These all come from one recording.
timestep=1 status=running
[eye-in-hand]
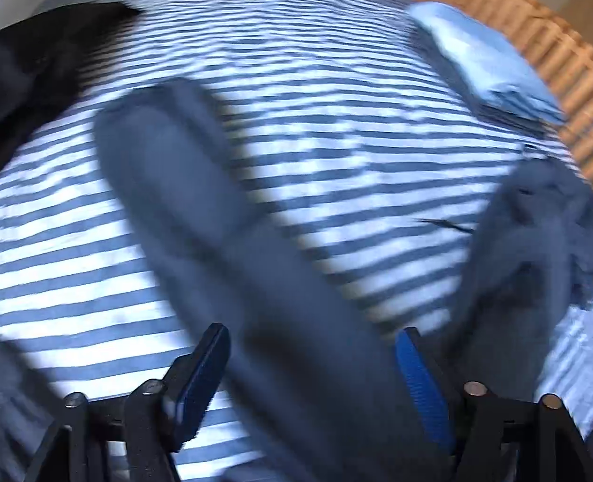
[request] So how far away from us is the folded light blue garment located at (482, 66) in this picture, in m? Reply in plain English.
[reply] Approximately 0.284 m.
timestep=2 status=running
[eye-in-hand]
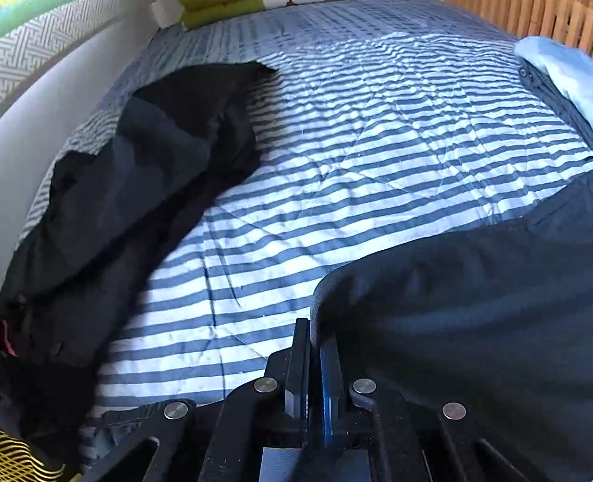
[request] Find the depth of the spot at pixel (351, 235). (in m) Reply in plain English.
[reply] Roughly 0.274 m from the viewpoint.
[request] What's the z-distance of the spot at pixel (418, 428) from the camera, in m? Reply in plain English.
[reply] Roughly 0.058 m.
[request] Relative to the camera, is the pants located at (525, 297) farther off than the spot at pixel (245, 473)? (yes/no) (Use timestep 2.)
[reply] Yes
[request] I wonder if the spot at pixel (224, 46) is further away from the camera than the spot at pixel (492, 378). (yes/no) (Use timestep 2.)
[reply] Yes
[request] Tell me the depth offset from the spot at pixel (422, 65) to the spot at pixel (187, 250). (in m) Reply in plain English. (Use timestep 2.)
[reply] Looks like -0.160 m.
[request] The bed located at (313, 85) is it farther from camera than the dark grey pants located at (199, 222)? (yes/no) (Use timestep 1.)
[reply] Yes
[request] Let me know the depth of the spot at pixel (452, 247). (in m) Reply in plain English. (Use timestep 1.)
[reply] That's 0.229 m.
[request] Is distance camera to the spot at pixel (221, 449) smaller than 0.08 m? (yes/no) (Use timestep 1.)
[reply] No
